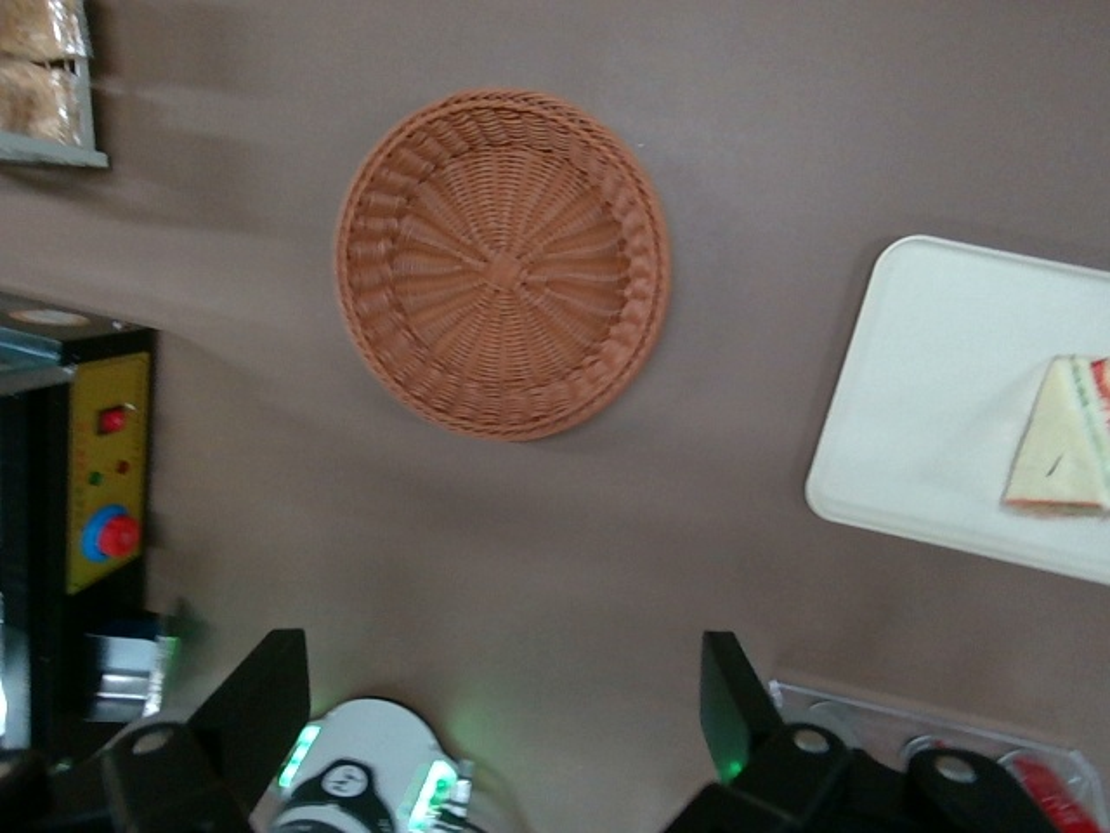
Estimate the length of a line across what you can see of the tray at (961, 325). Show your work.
Physical size ≈ 26.9 cm
Edge pixels: (955, 547), (1014, 254)
Size in the image = √((1014 − 955)² + (547 − 254)²) = 299 px
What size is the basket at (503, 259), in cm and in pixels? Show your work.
Physical size ≈ 28.9 cm
Edge pixels: (502, 91), (502, 438)
Size in the image = 438 − 91 = 347 px
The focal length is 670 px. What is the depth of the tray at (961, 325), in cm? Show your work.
Depth = focal length × physical size ÷ size in the image = 670 × 26.9 ÷ 299 = 60.3 cm
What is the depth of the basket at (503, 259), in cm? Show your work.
Depth = focal length × physical size ÷ size in the image = 670 × 28.9 ÷ 347 = 55.8 cm
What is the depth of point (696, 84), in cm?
57.0
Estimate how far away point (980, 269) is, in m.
0.57
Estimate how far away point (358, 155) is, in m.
0.62
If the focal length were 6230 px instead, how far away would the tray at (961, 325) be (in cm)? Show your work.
Depth = focal length × physical size ÷ size in the image = 6230 × 26.9 ÷ 299 = 560.5 cm
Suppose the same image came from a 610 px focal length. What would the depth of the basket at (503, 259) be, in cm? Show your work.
Depth = focal length × physical size ÷ size in the image = 610 × 28.9 ÷ 347 = 50.8 cm
